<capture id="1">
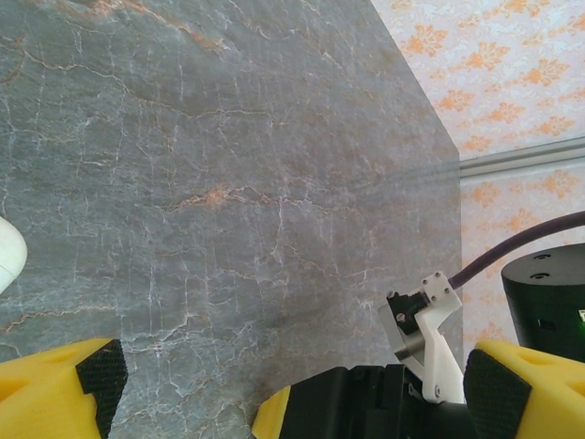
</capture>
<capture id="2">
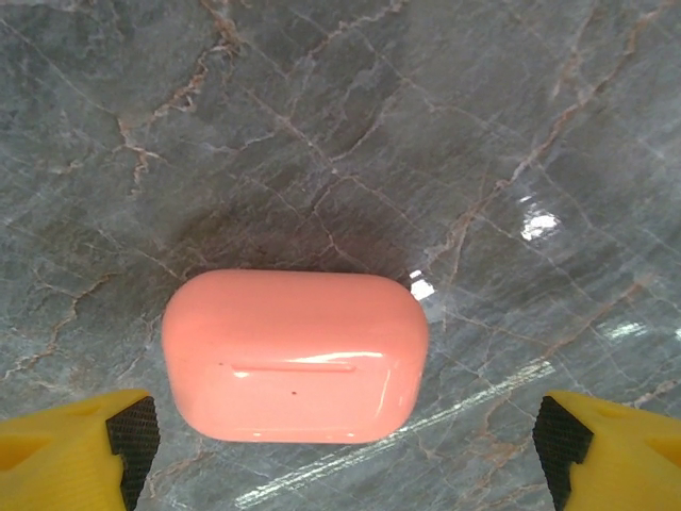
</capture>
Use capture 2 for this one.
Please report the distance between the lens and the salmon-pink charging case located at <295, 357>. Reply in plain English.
In camera coordinates, the salmon-pink charging case located at <295, 357> has a depth of 8.8 centimeters.

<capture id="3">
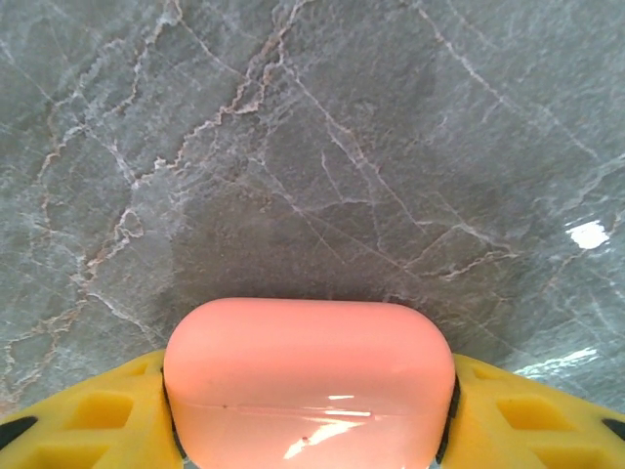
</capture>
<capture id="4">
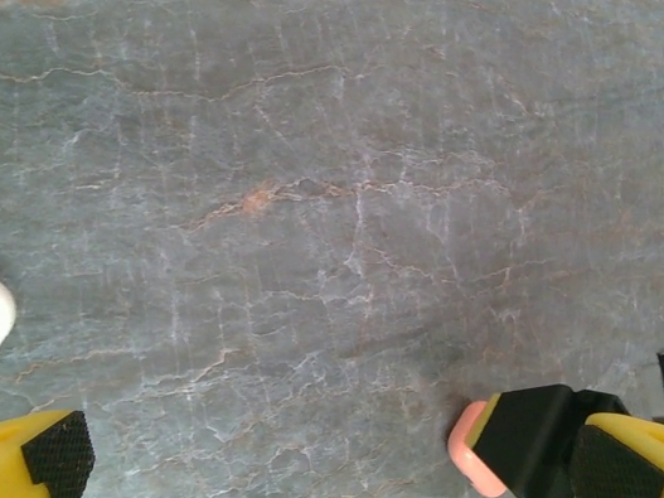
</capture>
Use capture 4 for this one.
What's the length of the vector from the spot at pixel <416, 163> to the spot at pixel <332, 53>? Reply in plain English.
distance from the spot at pixel <416, 163> to the spot at pixel <332, 53> is roughly 8.0 centimeters

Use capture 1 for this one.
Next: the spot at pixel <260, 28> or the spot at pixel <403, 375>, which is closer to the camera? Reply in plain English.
Between the spot at pixel <260, 28> and the spot at pixel <403, 375>, the lens is nearest to the spot at pixel <403, 375>.

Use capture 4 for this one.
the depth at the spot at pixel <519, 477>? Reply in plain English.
The estimated depth of the spot at pixel <519, 477> from the camera is 22.8 centimeters.

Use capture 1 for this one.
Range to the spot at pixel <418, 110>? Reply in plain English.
Relative to the camera, the spot at pixel <418, 110> sits at a depth of 56.1 centimeters.

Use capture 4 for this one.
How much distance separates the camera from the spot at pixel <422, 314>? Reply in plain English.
The image puts the spot at pixel <422, 314> at a depth of 30.0 centimeters.

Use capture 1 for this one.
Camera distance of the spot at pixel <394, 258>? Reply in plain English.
From the lens, the spot at pixel <394, 258> is about 43.1 centimeters away.

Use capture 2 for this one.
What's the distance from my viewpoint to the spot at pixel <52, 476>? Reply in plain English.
From where the picture was taken, the spot at pixel <52, 476> is about 6.2 centimeters away.

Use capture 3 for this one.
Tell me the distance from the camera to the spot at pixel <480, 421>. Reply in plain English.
The camera sees the spot at pixel <480, 421> at a depth of 6.3 centimeters.

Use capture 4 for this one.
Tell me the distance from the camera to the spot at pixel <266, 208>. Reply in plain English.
The spot at pixel <266, 208> has a depth from the camera of 24.0 centimeters.

